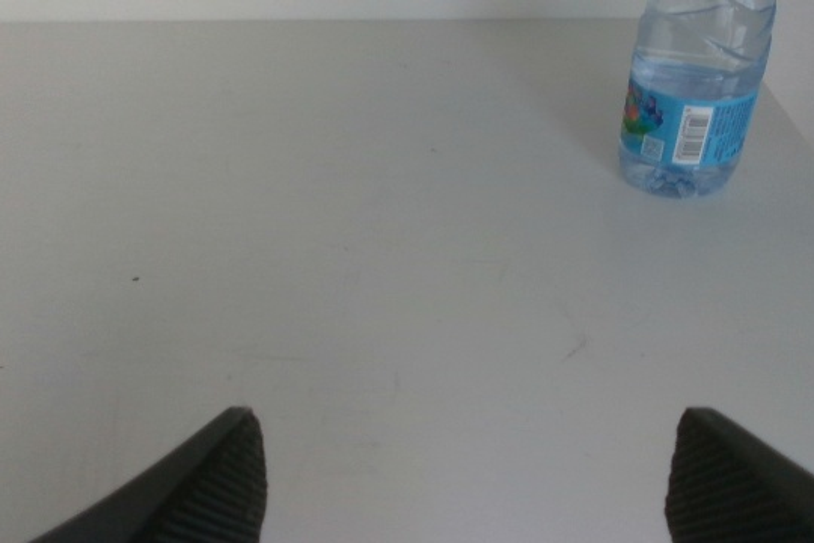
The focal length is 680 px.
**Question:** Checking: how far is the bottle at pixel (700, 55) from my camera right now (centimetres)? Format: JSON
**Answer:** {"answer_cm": 32.3}

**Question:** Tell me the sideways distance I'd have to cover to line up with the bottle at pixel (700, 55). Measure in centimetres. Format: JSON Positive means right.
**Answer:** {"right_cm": 11.7}

